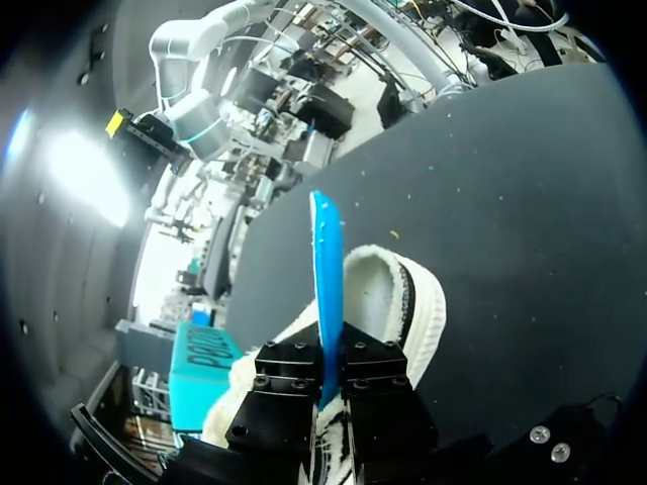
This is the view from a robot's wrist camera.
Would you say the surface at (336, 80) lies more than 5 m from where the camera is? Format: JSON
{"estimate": false}
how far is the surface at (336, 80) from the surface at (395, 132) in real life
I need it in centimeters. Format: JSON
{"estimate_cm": 406.0}
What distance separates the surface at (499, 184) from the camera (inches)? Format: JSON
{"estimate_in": 4.4}
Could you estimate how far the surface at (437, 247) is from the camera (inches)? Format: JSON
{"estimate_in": 5.7}
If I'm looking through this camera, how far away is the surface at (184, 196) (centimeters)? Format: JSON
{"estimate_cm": 175.7}
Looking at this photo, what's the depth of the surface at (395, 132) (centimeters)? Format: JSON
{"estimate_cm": 22.2}
